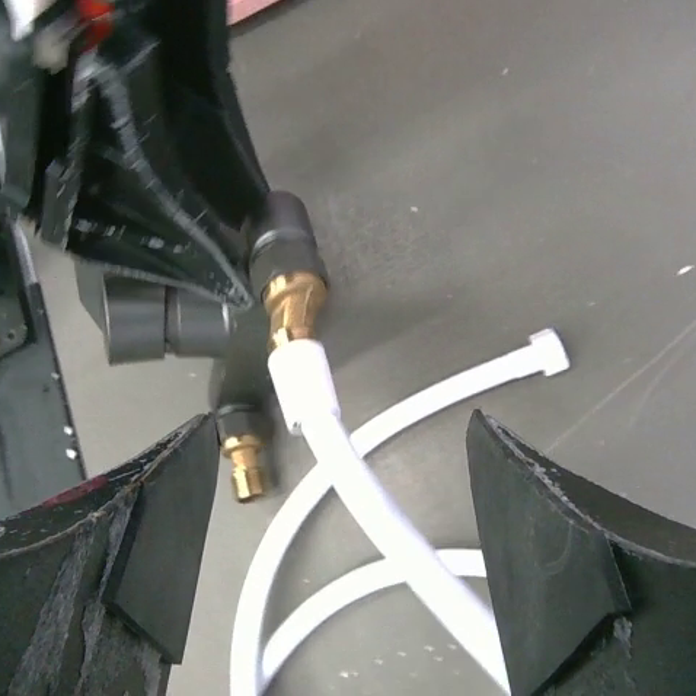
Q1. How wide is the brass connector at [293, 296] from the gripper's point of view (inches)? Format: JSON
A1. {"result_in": 0.8}

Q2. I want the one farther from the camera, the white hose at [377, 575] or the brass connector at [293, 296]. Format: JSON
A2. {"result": "white hose"}

